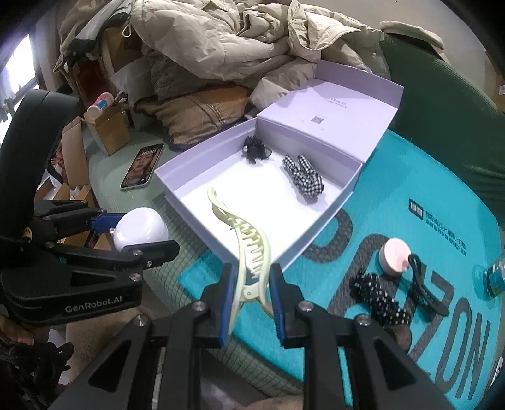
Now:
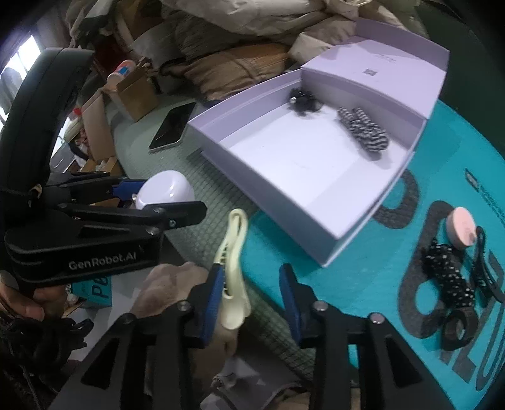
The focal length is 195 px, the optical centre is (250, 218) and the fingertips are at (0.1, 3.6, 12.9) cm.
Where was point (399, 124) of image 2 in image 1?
[338, 168]
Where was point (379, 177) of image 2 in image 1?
[311, 219]
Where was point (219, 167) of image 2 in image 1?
[178, 211]
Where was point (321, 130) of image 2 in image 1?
[266, 176]
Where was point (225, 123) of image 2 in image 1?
[184, 172]
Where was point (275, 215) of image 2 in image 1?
[219, 253]
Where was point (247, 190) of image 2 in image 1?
[199, 232]
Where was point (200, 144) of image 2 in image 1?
[163, 189]
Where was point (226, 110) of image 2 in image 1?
[186, 160]
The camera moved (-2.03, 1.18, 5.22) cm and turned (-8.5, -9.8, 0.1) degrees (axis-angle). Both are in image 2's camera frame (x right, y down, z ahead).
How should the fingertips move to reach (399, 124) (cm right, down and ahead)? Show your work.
Match in image 1: (338, 168)
Lens distortion: too large to triangulate
Estimated depth ≈ 18.6 cm
Right of the camera ≈ 20.5 cm
Down from the camera ≈ -13.0 cm
Offset = (right, down, depth) - fingertips = (20.5, -13.0, 18.6) - (0.1, 3.6, 12.9) = (20.4, -16.6, 5.7) cm
Would closing now pinch that exact spot? no
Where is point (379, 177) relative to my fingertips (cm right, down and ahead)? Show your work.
Match in image 1: (311, 219)
Lens distortion: too large to triangulate
Estimated depth ≈ 18.5 cm
Right of the camera ≈ 14.9 cm
Down from the camera ≈ -4.8 cm
Offset = (right, down, depth) - fingertips = (14.9, -4.8, 18.5) - (0.1, 3.6, 12.9) = (14.8, -8.4, 5.6) cm
Would closing now pinch that exact spot? no
